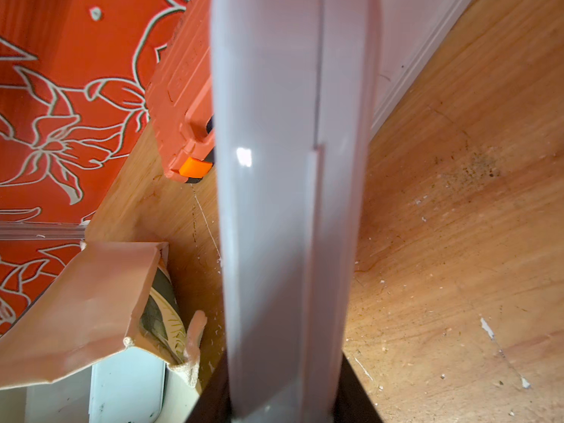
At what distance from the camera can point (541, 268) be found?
0.165 meters

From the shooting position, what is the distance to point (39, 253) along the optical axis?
2.366 ft

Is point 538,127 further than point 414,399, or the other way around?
point 414,399

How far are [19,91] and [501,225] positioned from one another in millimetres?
708

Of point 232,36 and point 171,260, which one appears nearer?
point 232,36

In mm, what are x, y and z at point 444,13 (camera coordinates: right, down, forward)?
(122, -138, 187)

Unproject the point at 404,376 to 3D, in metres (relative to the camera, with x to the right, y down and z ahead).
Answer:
(0.101, 0.127, 0.212)

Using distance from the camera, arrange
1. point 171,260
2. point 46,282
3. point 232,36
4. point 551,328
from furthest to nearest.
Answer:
point 46,282 → point 171,260 → point 551,328 → point 232,36

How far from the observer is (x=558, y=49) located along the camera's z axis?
0.166m

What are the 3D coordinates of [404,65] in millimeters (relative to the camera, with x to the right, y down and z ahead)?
(98, -109, 201)

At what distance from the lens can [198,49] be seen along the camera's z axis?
34.1 centimetres

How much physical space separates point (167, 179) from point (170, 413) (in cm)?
35.2

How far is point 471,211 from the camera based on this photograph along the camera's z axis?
0.625 ft

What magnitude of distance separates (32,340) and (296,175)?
325 mm

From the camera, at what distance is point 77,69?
45.5 cm

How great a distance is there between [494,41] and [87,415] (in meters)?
0.610

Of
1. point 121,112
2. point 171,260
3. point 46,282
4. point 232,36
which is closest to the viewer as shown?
point 232,36

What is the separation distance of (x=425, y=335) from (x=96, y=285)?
1.192 ft

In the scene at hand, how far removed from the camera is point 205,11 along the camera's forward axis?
33.5 centimetres

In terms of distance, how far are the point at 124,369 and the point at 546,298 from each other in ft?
1.448

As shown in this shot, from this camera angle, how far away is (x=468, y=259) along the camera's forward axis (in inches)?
7.47

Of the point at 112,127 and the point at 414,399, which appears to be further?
the point at 112,127

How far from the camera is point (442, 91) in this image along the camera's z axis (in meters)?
0.207
